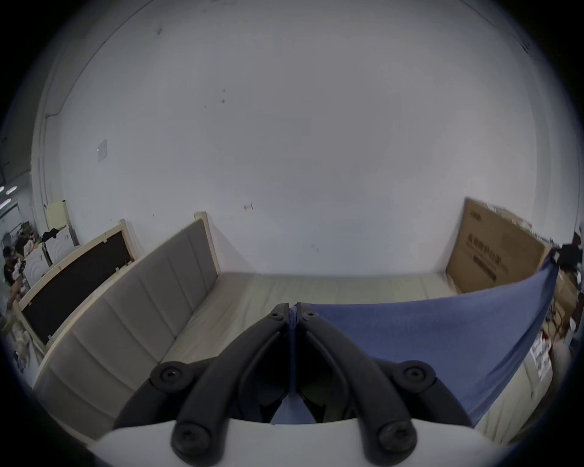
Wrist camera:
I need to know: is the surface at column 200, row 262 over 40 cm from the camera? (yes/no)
Yes
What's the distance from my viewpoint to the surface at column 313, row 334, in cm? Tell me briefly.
7.4 cm from the camera.
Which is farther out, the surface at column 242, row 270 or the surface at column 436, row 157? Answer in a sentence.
The surface at column 242, row 270, it's more distant.
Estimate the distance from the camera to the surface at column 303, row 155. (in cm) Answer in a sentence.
It's 72.4 cm away.
